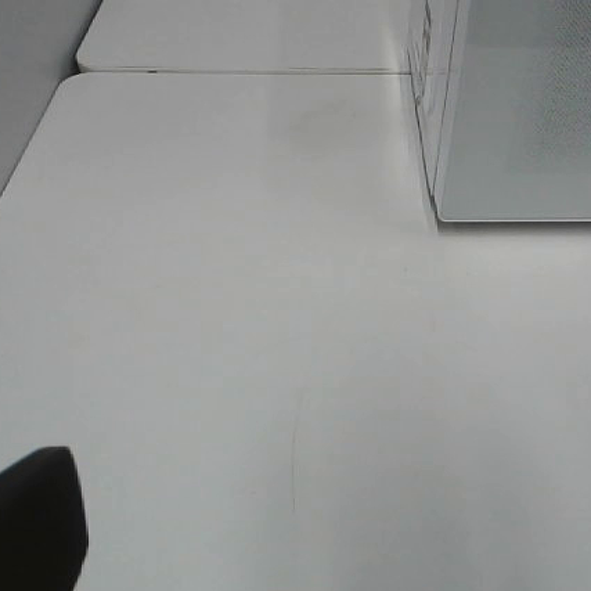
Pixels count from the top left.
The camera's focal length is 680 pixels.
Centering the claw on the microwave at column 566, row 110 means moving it fifteen centimetres to the right and three centimetres up.
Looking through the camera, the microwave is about forty-six centimetres away.
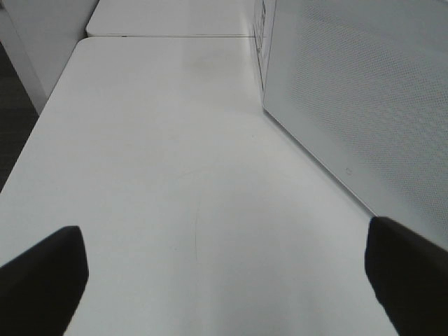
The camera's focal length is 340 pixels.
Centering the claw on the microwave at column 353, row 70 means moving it fourteen centimetres to the right and three centimetres up.
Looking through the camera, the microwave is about thirty-five centimetres away.
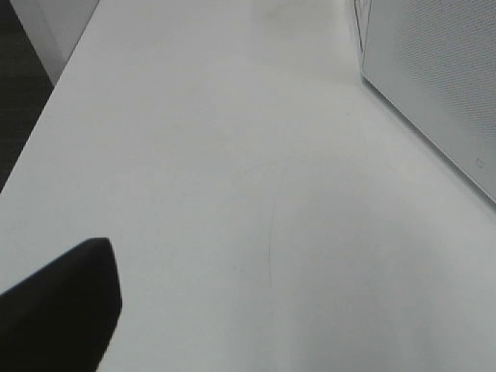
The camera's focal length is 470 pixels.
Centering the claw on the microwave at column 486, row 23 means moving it fourteen centimetres to the right and three centimetres up.
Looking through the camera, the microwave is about thirty-five centimetres away.
